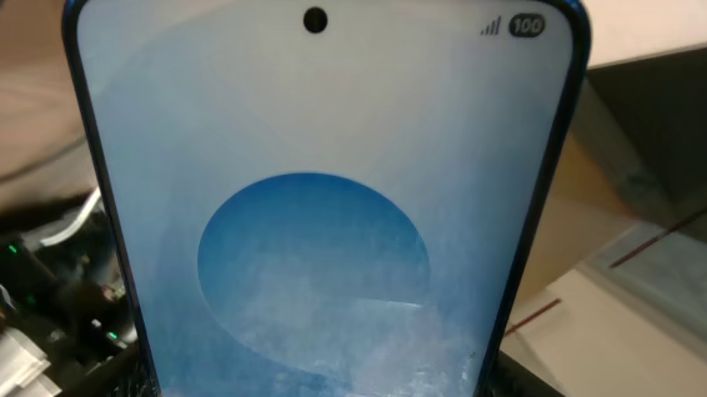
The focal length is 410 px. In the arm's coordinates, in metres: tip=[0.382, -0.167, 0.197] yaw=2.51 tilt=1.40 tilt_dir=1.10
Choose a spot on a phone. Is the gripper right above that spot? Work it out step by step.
Phone: pixel (325, 132)
Where the gripper would land: (315, 368)
Gap right in the image ≈ 0.038 m
Gap up in the image ≈ 0.019 m
Image right, in the arm's axes = (cos(yaw), sin(yaw)) = (cos(2.51), sin(2.51)) = (-0.807, 0.590)
Image up, in the arm's axes = (-sin(yaw), cos(yaw)) = (-0.590, -0.807)
Move = gap right * image right + gap up * image up = 0.038 * (-0.807, 0.590) + 0.019 * (-0.590, -0.807) = (-0.042, 0.007) m
New position = tip + move = (0.382, -0.167) + (-0.042, 0.007) = (0.340, -0.160) m
Length of the move = sqrt((-0.042)^2 + 0.007^2) = 0.043 m
Lined up (within 0.02 m)? 0.043 >= 0.02, so no
